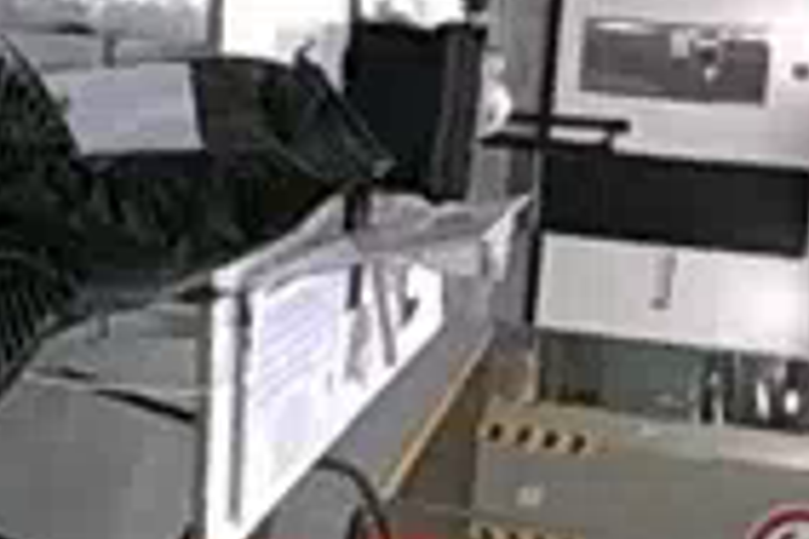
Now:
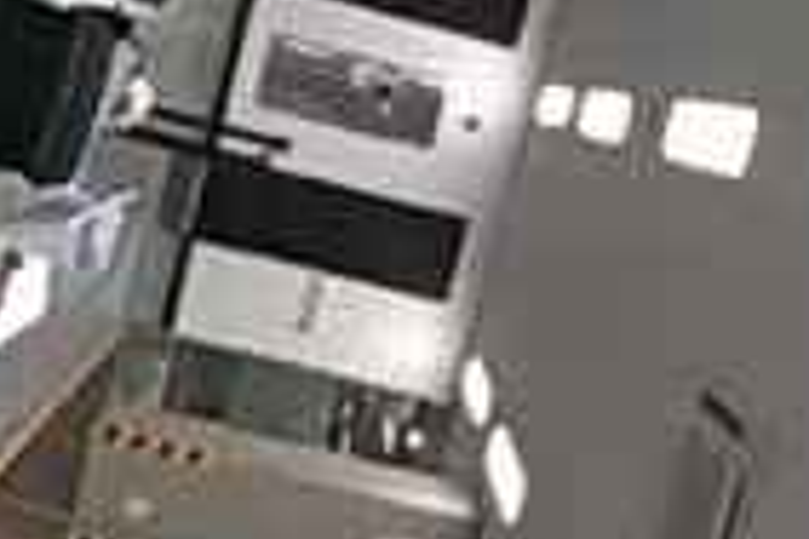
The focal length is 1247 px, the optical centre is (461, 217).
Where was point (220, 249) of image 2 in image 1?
[569, 238]
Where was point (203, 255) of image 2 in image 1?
[553, 246]
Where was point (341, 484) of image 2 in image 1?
[726, 455]
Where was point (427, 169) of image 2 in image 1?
[765, 126]
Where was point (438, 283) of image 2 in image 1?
[794, 241]
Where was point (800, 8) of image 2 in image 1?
out of view
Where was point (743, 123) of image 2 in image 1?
out of view
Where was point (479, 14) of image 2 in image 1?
out of view
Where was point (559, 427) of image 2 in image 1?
out of view
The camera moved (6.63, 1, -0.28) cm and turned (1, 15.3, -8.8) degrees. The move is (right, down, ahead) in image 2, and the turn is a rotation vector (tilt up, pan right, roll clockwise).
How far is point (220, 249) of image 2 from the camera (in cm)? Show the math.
Same point in image 1: (569, 238)
Lens distortion: small
Without the rotation = (569, 238) rotated by (-1, -15.3, 8.8) degrees = (228, 251)
Disparity in x = 228 - 220 = 8 px, too small to triangulate
Depth: about 955.0 cm
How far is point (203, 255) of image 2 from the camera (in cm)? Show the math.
Same point in image 1: (553, 246)
Lens distortion: small
Without the rotation = (553, 246) rotated by (-1, -15.3, 8.8) degrees = (211, 257)
Disparity in x = 211 - 203 = 8 px, too small to triangulate
Depth: about 954.8 cm
